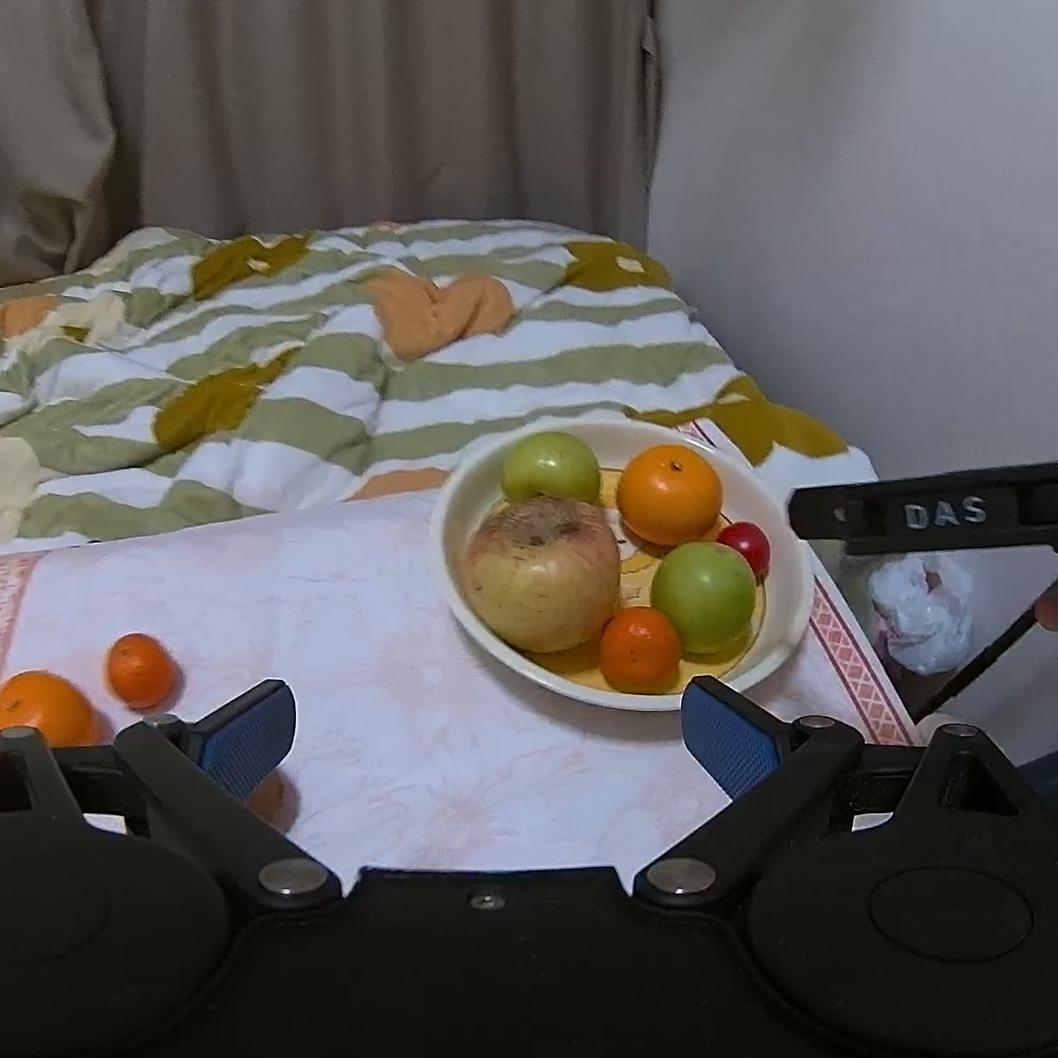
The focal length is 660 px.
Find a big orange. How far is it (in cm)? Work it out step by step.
Pixel: (668, 491)
Opposite edges: (619, 482), (720, 508)
Size in the image = √((720 - 619)² + (508 - 482)²) = 104 px
Real size ≈ 5.7 cm
Depth = focal length × real size / size in the image = 660 × 5.7 / 104 = 36.2 cm
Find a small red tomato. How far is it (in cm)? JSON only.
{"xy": [751, 534], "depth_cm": 33.5}
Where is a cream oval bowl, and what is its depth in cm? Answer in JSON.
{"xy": [468, 499], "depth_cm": 35.6}
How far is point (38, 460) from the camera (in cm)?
65.9
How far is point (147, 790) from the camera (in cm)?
7.8
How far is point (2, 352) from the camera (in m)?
0.81
